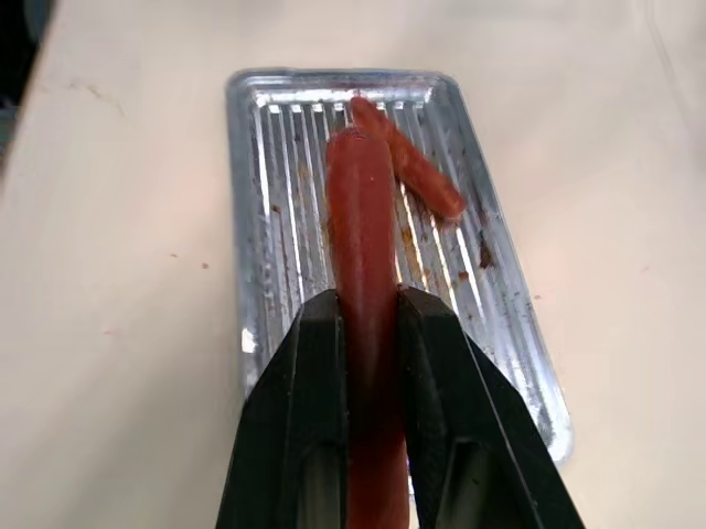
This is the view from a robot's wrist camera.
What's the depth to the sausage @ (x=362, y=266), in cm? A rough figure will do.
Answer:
9 cm
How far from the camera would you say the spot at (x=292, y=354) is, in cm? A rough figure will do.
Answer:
7 cm
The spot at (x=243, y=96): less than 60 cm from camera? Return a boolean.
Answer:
True
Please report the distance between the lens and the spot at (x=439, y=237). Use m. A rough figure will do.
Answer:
0.23 m
